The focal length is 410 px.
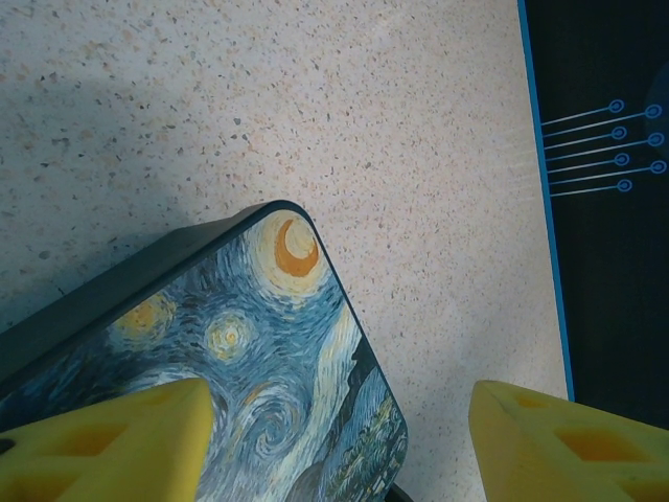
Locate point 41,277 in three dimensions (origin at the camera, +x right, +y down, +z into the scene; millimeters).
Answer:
(-108, 10, 148)

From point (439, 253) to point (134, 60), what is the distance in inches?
10.65

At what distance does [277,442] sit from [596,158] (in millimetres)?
637

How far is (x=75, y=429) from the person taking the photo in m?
0.069

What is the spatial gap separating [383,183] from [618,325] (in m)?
0.526

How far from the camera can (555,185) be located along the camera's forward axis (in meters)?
0.629

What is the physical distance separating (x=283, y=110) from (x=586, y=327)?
2.044ft

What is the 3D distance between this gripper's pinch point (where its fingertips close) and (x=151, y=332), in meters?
0.050

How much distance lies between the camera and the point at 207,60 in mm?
203

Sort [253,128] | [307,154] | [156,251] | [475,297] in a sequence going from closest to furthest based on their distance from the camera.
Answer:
[156,251] → [253,128] → [307,154] → [475,297]

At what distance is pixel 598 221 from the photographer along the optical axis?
600 millimetres

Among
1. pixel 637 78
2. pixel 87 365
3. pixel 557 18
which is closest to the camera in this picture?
pixel 87 365

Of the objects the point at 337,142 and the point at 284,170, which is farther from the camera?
the point at 337,142

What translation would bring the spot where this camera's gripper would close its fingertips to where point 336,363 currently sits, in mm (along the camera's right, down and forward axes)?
(-1, 7, 57)

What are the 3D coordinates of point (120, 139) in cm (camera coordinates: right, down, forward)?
(-9.0, -4.7, 17.1)

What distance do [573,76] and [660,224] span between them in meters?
0.240

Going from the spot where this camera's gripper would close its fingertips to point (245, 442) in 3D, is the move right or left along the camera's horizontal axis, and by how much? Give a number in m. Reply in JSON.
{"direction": "left", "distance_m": 0.028}

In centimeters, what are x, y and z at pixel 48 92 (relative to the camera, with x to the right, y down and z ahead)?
(-10.9, -6.0, 15.3)

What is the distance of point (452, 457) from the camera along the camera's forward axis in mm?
355

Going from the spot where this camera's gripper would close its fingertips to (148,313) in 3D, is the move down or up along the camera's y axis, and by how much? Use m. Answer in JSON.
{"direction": "up", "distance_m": 0.019}

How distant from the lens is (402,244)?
31.8cm

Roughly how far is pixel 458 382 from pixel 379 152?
0.220 metres

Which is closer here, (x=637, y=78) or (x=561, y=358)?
(x=637, y=78)

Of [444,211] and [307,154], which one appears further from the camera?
[444,211]

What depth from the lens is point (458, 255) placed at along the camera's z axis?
0.383 meters

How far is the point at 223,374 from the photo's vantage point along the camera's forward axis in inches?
4.56

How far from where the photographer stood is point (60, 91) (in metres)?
0.156
